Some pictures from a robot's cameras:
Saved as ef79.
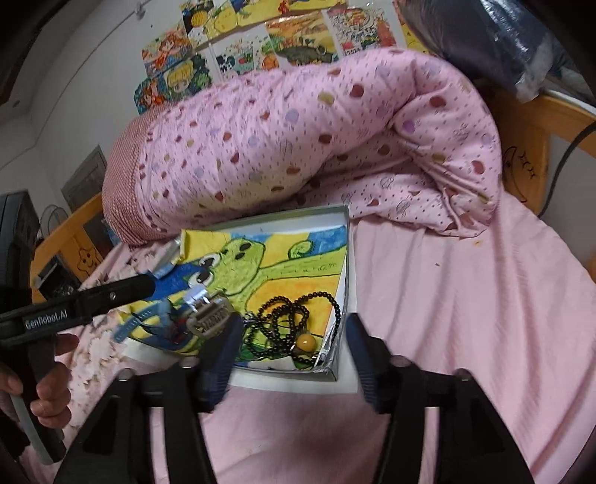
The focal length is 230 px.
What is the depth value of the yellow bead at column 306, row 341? About 20.2 centimeters
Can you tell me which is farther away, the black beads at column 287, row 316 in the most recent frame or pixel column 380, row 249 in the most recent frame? Pixel column 380, row 249 in the most recent frame
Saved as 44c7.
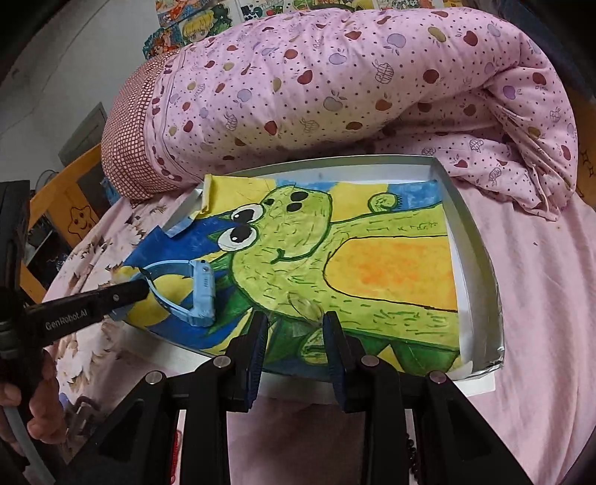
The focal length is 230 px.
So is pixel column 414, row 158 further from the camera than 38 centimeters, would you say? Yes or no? No
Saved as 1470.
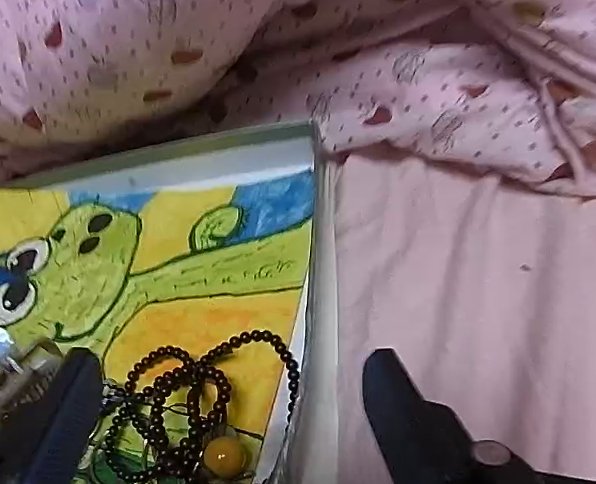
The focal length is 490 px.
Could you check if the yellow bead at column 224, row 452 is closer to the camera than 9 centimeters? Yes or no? No
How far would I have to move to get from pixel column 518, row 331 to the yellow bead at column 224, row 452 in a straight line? About 14.7 centimeters
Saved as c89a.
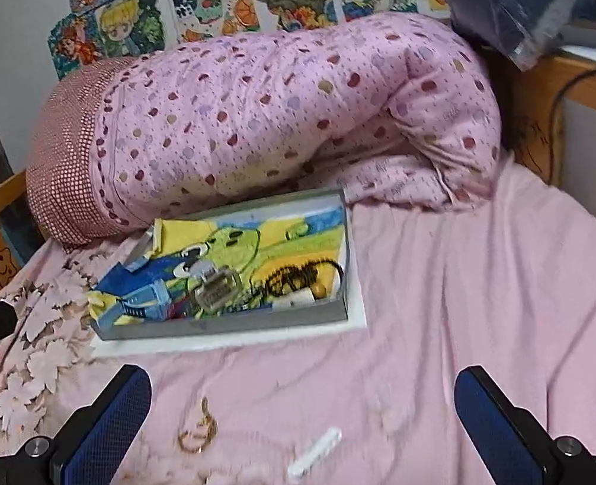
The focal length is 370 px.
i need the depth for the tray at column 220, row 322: About 39.0 centimeters
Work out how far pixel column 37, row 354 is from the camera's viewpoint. About 44.2 centimeters
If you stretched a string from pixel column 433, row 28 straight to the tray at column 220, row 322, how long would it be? About 52.2 centimeters
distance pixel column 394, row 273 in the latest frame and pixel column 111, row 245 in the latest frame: About 58.2 centimeters
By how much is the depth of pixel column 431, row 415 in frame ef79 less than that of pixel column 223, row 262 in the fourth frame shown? 40.6 centimeters
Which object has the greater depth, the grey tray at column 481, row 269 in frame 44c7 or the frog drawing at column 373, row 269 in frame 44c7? The frog drawing
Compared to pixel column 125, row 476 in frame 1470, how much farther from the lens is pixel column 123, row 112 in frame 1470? About 11.2 centimeters
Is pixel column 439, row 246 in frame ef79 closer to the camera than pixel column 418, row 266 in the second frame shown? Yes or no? No
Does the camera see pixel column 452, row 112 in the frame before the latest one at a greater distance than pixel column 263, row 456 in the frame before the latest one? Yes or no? Yes
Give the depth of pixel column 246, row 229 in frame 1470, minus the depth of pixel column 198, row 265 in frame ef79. -8.5 centimeters
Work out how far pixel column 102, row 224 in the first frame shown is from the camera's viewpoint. About 134.4 centimeters
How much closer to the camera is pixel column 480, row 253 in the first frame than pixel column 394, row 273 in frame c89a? 19.9 centimeters
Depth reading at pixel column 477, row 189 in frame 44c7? About 21.9 centimeters
